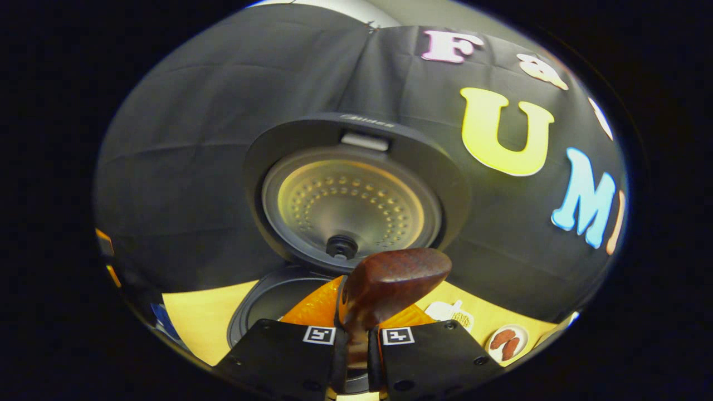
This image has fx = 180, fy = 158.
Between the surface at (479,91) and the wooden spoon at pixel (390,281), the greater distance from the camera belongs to the surface at (479,91).
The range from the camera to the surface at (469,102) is 16 inches.
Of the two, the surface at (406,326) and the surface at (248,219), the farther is the surface at (248,219).
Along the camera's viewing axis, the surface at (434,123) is 20 inches out.
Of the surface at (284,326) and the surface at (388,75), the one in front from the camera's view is the surface at (284,326).
